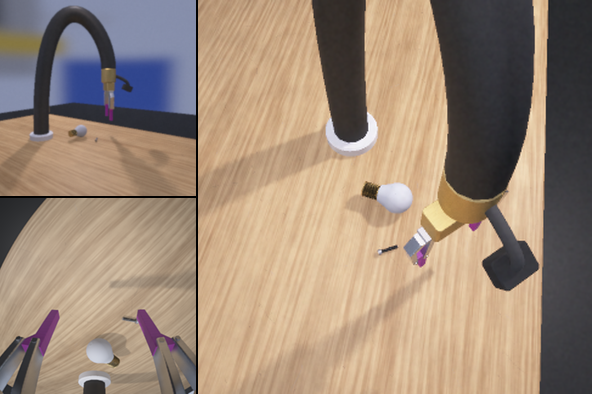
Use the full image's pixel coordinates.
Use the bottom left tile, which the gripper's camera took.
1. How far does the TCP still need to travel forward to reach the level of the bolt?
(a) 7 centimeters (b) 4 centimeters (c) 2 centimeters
a
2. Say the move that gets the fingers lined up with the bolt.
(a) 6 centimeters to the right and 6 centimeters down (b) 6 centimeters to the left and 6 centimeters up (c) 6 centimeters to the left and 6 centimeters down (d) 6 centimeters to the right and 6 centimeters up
a
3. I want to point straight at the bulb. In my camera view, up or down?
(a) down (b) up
a
